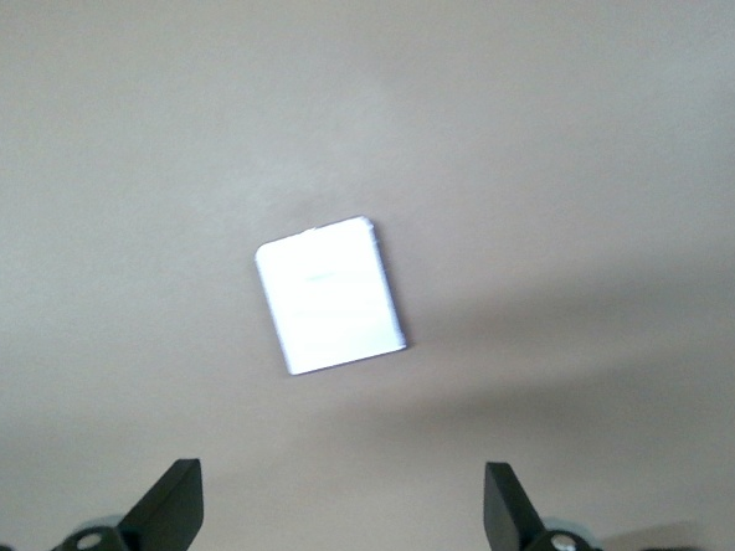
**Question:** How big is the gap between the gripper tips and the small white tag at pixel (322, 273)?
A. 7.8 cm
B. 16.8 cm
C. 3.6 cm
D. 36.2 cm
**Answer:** B.

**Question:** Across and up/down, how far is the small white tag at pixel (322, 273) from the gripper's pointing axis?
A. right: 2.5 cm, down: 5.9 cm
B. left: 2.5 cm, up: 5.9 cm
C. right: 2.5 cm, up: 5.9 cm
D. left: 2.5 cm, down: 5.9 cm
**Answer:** B.

